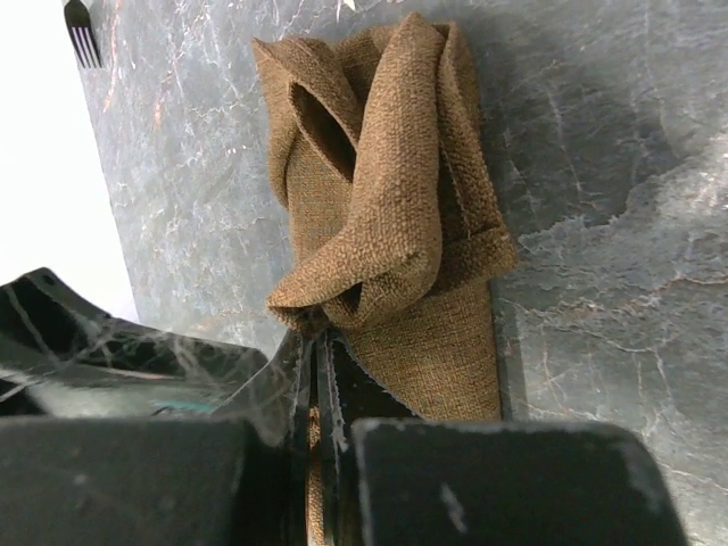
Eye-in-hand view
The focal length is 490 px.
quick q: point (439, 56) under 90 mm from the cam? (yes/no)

No

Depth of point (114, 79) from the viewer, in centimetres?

Approximately 43.5 cm

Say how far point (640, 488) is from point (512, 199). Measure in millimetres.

Approximately 116 mm

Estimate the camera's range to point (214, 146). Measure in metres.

Approximately 0.294 m

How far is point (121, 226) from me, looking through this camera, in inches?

Approximately 22.4 in

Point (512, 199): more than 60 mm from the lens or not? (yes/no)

Yes

